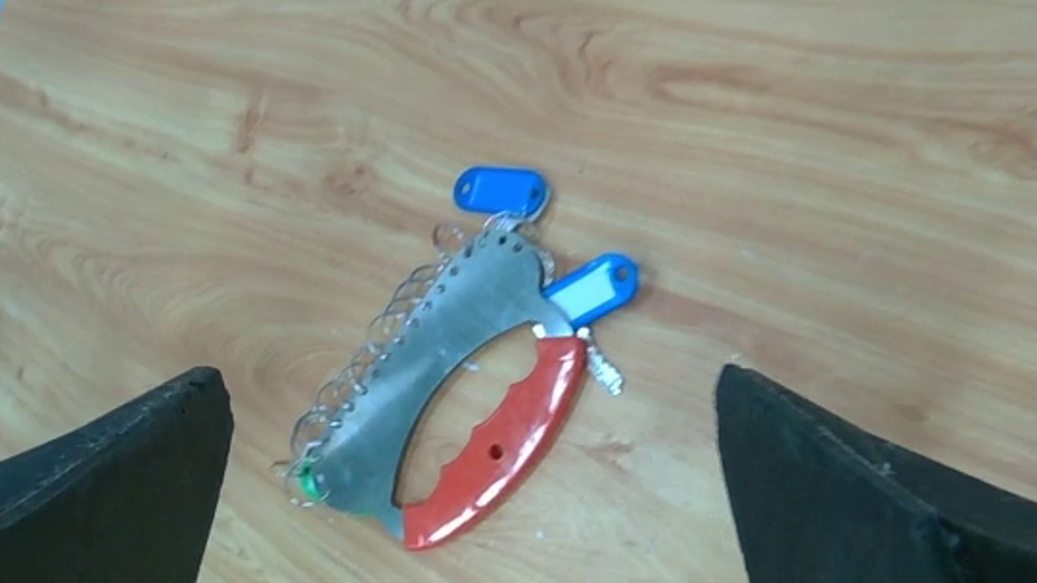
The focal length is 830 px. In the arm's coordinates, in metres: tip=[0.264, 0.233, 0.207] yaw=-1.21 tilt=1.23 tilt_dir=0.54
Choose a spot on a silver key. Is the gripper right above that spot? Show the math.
Silver key: at (602, 369)
Going straight down, the gripper lands at: (696, 470)
Gap right in the picture ≈ -0.034 m
Gap up in the picture ≈ 0.042 m
Picture right, in the arm's axes = (cos(yaw), sin(yaw)) = (cos(-1.21), sin(-1.21)) = (0.353, -0.936)
Picture up, in the arm's axes = (-sin(yaw), cos(yaw)) = (0.936, 0.353)
Move = gap right × picture right + gap up × picture up = -0.034 × (0.353, -0.936) + 0.042 × (0.936, 0.353) = (0.027, 0.047) m
New position = tip + move = (0.264, 0.233) + (0.027, 0.047) = (0.291, 0.280) m
Distance to move = √(0.027² + 0.047²) = 0.054 m
Lined up (within 0.02 m)? 0.054 ≥ 0.02, so no
